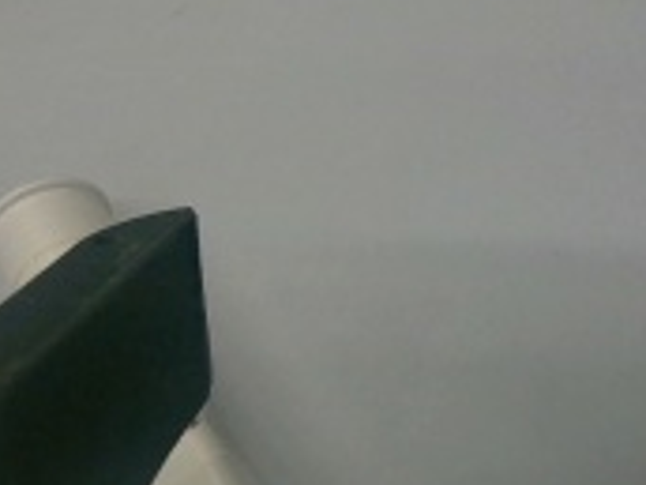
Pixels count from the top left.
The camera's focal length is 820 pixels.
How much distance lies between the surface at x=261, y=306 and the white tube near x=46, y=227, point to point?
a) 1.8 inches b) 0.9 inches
a)
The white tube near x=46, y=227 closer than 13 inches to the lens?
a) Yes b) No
a)
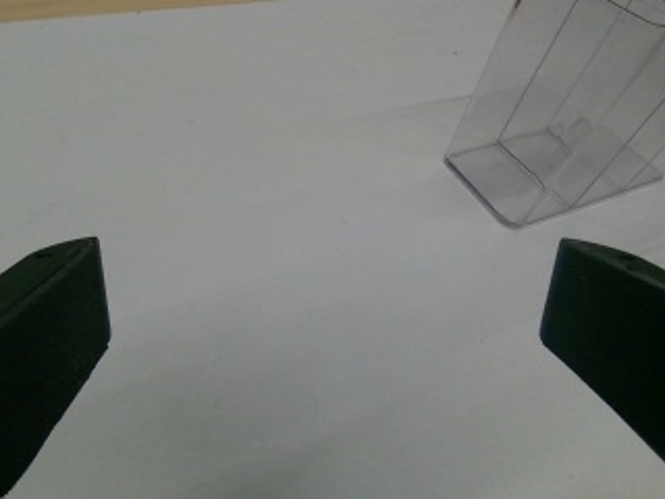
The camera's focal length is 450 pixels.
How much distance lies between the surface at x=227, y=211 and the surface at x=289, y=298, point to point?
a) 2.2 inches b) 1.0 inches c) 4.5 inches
a)
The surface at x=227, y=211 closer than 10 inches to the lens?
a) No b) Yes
b)
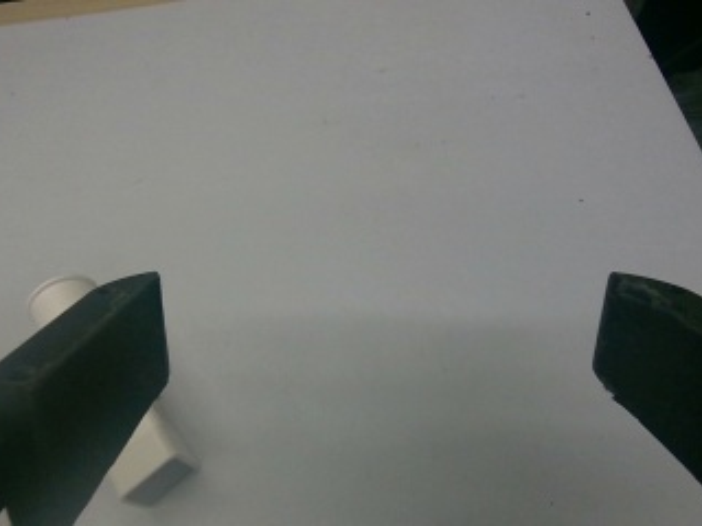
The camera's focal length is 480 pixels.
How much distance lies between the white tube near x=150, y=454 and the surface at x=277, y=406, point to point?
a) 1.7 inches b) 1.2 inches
a)
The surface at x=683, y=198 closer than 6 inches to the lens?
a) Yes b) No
b)
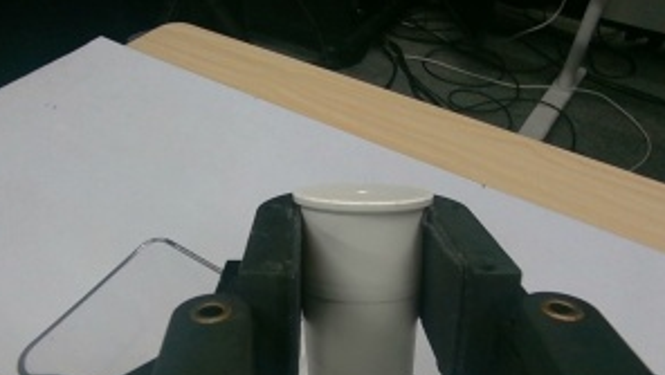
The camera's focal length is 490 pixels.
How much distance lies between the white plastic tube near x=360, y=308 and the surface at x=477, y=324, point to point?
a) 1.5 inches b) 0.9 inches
b)
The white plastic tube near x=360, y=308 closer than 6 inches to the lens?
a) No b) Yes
b)
